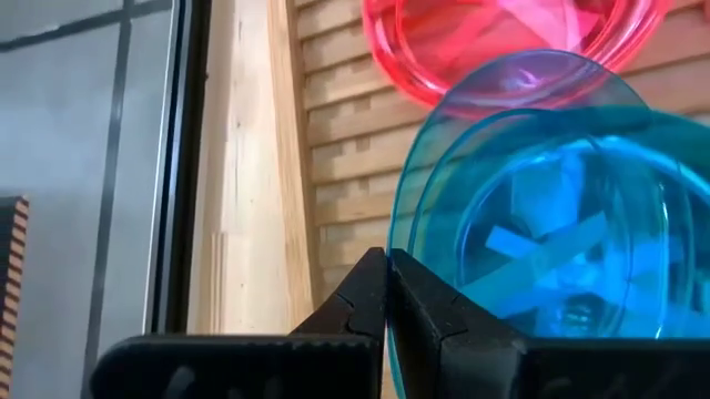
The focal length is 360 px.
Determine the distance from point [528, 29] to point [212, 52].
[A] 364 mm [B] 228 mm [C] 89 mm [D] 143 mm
B
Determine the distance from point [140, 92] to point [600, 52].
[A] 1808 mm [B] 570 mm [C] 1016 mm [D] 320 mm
A
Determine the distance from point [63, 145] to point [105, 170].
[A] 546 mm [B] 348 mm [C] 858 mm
B
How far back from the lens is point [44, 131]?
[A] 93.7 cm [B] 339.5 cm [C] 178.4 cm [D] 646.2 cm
C
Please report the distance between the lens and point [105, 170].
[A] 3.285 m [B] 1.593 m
B
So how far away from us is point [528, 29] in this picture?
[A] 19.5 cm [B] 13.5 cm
A
